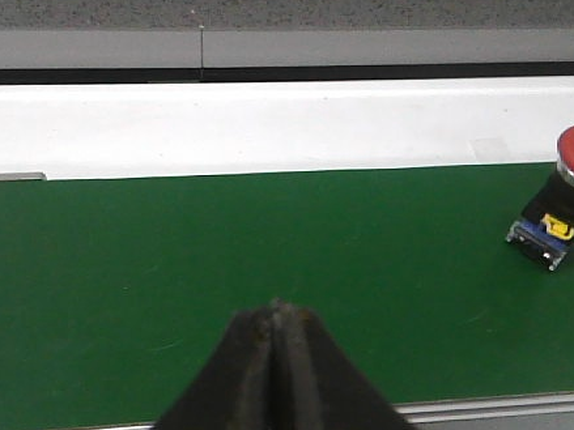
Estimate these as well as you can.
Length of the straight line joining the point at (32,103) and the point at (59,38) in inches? 2.2
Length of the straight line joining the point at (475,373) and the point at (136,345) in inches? 6.5
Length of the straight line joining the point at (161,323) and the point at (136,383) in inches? 1.3
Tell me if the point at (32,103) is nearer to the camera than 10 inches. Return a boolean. False
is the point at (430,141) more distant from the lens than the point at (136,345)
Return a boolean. True
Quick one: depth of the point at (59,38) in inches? 19.4
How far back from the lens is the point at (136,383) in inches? 11.7
